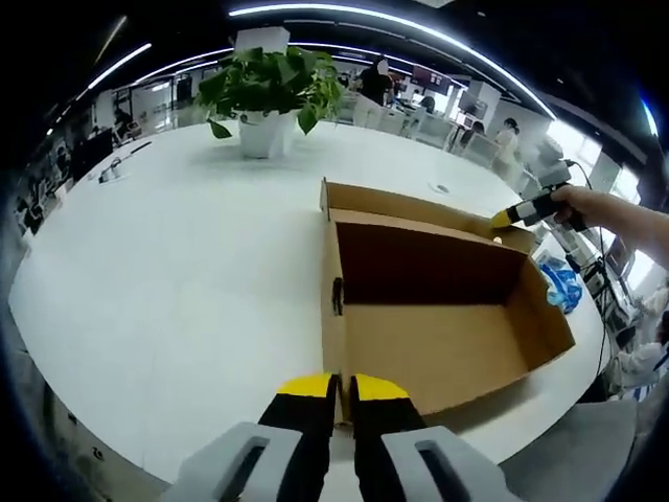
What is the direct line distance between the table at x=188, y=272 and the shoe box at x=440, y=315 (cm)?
31.0 centimetres

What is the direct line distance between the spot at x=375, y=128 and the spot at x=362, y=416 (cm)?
292.5 centimetres

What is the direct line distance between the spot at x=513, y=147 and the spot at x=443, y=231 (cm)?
345.2 centimetres

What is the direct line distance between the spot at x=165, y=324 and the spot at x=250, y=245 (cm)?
15.0 centimetres

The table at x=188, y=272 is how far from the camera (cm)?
22.4 centimetres

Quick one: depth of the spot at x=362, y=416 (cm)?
6.9 centimetres

